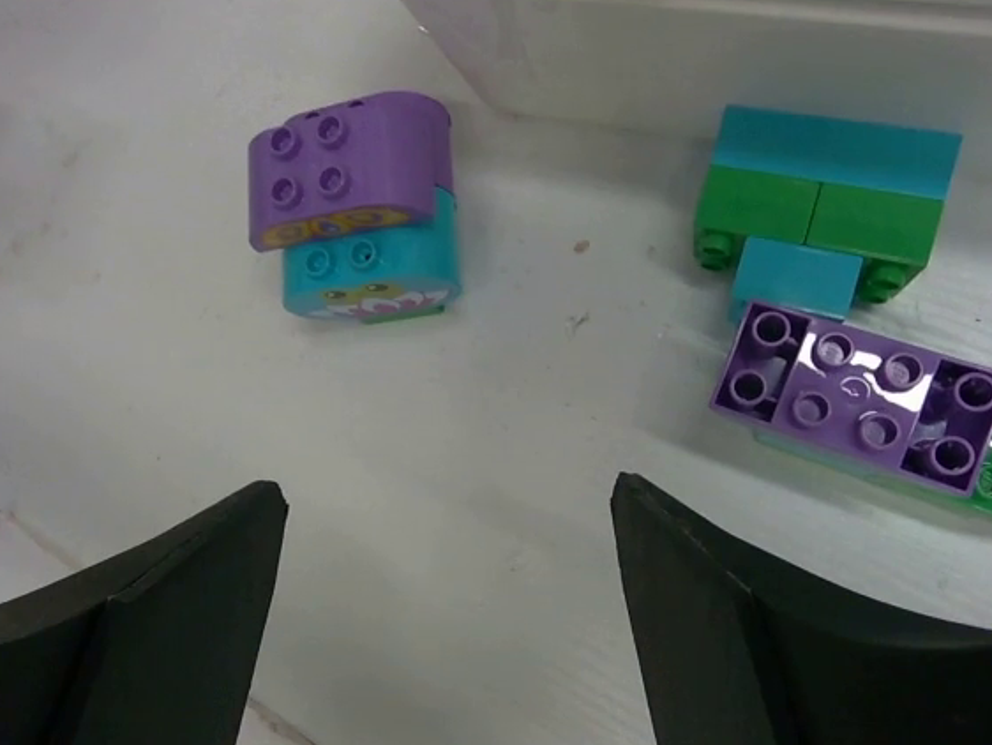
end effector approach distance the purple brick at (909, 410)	25 millimeters
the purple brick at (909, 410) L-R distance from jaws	right by 112 millimeters
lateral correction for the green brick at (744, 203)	right
